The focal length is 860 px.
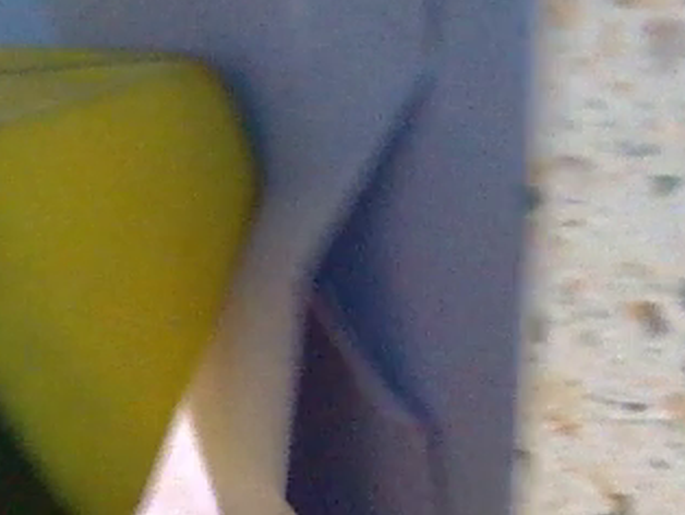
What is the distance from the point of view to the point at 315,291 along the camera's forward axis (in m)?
0.08

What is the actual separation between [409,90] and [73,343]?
0.115 feet

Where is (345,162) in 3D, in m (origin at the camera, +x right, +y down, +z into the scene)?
(0.000, -0.008, 0.077)

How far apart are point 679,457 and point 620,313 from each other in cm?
1.1

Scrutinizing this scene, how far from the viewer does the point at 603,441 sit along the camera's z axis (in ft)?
0.22

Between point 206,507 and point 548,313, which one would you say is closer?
point 548,313

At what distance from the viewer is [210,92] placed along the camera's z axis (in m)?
0.08

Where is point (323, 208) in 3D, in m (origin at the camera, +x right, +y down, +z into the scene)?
(-0.002, -0.004, 0.076)

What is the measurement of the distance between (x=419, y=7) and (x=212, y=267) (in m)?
0.03

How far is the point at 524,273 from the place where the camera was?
70 millimetres

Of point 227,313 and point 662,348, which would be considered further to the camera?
point 227,313

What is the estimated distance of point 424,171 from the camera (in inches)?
2.93

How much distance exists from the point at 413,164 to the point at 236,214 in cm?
1.7

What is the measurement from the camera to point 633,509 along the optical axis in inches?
2.64

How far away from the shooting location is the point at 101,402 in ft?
0.20

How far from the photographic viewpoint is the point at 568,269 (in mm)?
68
